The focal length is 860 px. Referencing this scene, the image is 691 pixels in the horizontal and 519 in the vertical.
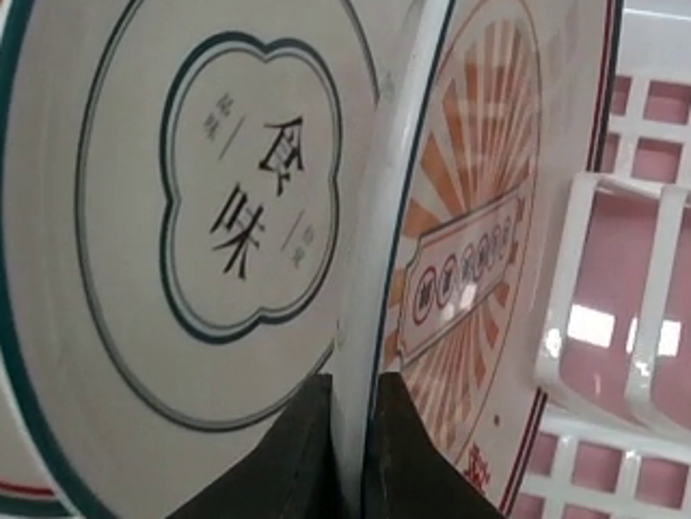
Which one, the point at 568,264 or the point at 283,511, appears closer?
the point at 283,511

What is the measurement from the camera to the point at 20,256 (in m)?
0.14

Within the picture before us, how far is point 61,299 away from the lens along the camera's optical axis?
152 millimetres

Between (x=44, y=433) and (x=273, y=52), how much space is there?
4.00 inches

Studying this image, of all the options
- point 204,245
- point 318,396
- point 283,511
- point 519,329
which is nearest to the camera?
point 283,511

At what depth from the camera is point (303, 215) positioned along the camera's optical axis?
8.79 inches

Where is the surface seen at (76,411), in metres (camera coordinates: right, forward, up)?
(-0.048, 0.155, -0.028)

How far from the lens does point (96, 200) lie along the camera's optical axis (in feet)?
0.53

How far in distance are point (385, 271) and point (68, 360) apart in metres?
0.07

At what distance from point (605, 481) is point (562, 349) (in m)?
0.06

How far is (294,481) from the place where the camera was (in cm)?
9.5

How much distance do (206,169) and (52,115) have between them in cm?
4.8

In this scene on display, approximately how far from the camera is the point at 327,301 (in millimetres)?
237

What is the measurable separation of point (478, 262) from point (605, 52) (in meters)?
0.08

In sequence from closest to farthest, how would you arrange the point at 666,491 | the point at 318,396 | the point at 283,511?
the point at 283,511 → the point at 318,396 → the point at 666,491

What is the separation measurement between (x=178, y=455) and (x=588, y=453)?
5.25 inches

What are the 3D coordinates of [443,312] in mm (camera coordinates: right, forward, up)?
(20, 171, -11)

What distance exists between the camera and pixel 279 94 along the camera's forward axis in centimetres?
20.6

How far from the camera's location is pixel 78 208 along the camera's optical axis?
0.16 m

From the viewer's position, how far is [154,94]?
0.563ft

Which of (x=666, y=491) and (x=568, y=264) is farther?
(x=666, y=491)

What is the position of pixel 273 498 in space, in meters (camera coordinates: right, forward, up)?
(-0.008, 0.090, -0.025)

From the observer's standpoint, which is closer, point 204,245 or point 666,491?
point 204,245
